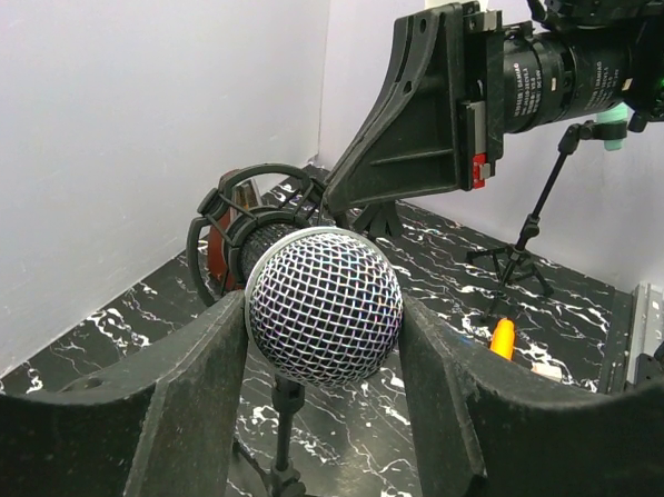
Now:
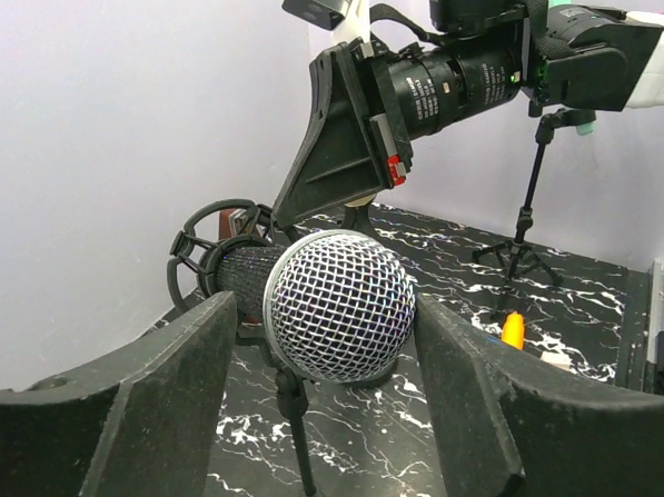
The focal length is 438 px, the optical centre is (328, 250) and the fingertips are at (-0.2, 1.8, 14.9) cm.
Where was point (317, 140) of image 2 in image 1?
[396, 117]
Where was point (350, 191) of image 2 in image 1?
[418, 185]
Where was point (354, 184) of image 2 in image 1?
[424, 176]
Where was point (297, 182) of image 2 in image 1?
[361, 162]
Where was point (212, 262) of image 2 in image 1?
[242, 235]
